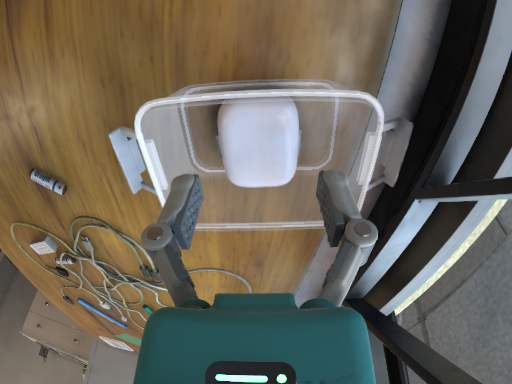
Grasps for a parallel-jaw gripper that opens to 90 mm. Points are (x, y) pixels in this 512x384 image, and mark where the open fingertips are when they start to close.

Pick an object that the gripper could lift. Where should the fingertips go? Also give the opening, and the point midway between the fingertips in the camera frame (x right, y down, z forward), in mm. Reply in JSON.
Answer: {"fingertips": [[26, 165], [74, 192]], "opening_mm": 61, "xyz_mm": [-196, -13, 191]}

